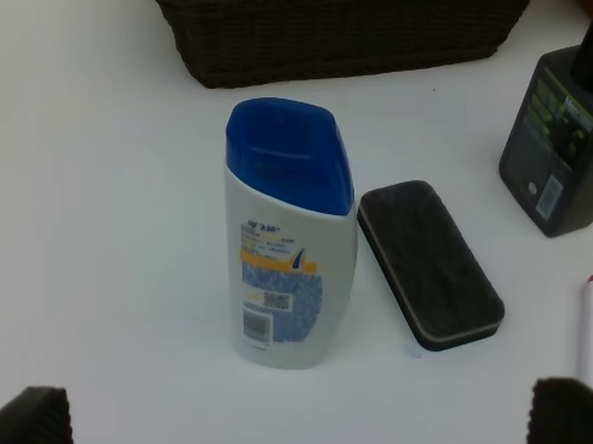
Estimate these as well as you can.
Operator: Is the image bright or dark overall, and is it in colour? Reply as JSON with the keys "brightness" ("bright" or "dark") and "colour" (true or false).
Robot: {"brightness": "bright", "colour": true}
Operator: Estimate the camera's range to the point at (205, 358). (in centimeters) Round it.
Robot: 40
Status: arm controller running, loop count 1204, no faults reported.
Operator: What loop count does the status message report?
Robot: The status message reports a loop count of 1204.
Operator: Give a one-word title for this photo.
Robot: Tabletop
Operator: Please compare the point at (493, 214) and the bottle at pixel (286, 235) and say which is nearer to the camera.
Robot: bottle at pixel (286, 235)
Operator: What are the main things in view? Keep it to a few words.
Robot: Bottle, black eraser-like block, woven basket, dark box
